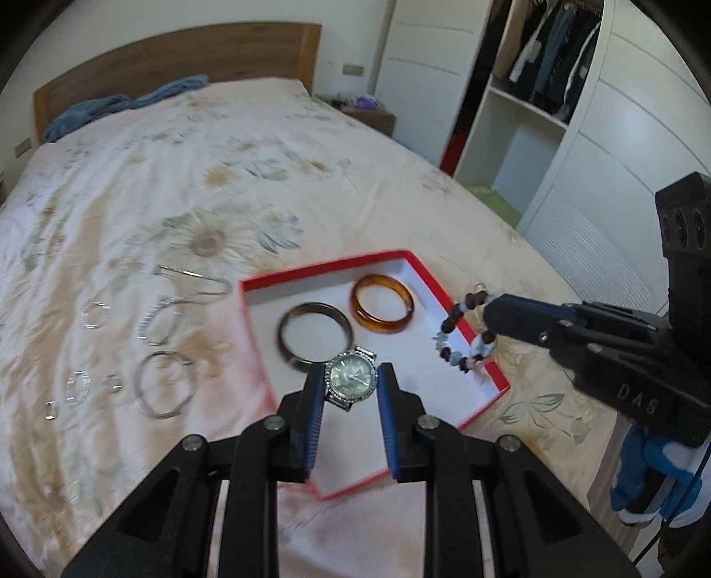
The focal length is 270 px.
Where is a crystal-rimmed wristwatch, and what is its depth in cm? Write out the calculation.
Location: (351, 377)
Endpoints: (346, 351), (354, 403)
Size in the image = √((354 − 346)² + (403 − 351)²) = 53 px
Physical size ≈ 2.3 cm
Depth = focal length × physical size / size in the image = 270 × 2.3 / 53 = 11.7 cm
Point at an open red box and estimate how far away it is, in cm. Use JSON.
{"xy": [329, 278], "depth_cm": 30.1}
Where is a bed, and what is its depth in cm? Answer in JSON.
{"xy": [187, 187], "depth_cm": 40.0}
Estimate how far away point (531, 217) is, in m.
1.036
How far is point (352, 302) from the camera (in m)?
0.296
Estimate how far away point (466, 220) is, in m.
0.452
